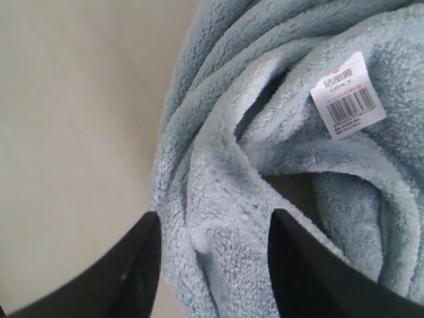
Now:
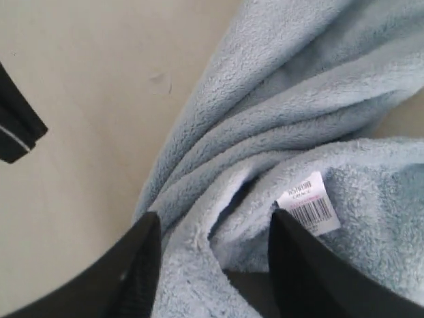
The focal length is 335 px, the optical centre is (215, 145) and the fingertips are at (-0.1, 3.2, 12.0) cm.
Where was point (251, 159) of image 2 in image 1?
[279, 48]
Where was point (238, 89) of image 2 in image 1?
out of view
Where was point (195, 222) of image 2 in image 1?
[218, 118]
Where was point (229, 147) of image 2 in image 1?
[254, 40]
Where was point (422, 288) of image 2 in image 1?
out of view
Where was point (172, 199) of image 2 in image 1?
[195, 104]
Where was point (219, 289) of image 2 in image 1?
[249, 182]
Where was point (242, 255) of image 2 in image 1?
[275, 158]
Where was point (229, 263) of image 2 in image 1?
[262, 168]
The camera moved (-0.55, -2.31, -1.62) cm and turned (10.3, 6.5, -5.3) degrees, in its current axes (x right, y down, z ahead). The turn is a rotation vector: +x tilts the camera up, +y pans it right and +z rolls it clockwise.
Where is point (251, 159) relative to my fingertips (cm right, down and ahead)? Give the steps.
In image 1: (279, 48)
Lens distortion: small
Corrected for the turn = (279, 48) rotated by (-10.3, -6.5, 5.3) degrees = (244, 116)
Disparity in y = 116 − 159 = -43 px
Pixels from centre = 116 − 145 = -29 px
Depth = (focal length × move down − pixels from centre × move ahead) / disparity = (335 × (-2.31) − (-29) × (-1.62)) / (-43) = (-773.85 − 46.98) / (-43) = -820.83 / (-43) = 19.1 cm
Right of the camera = (x − centre x) × depth / focal length = (251 − 215) × 19.1 / 335 = 2.1 cm
Down from the camera = (y − centre y) × depth / focal length = (159 − 145) × 19.1 / 335 = 0.8 cm
Offset = (right, down, depth) − fingertips = (2.1, 0.8, 19.1) − (-0.1, 3.2, 12.0) = (2.2, -2.4, 7.1) cm
Is that point where the fingertips would close? no
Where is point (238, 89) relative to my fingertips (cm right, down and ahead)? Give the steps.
In image 1: out of view, so can't triangulate
Depth ≈ 22.1 cm
Right of the camera = (x − centre x) × depth / focal length = (238 − 215) × 22.1 / 335 = 1.5 cm
Down from the camera = (y − centre y) × depth / focal length = (89 − 145) × 22.1 / 335 = -3.7 cm
Offset = (right, down, depth) − fingertips = (1.5, -3.7, 22.1) − (-0.1, 3.2, 12.0) = (1.6, -6.9, 10.1) cm
Is that point where the fingertips would close? no
